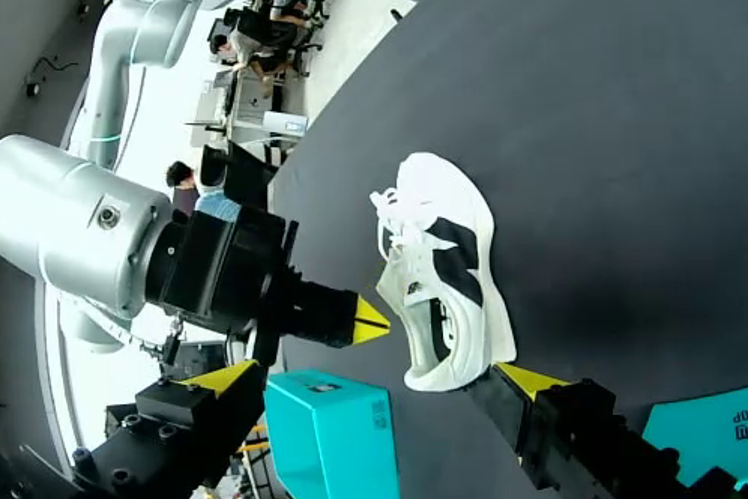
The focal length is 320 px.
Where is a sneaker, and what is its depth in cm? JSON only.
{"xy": [436, 284], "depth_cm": 30.3}
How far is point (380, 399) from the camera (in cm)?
49.1
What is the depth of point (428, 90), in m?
0.442
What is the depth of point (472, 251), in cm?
33.3
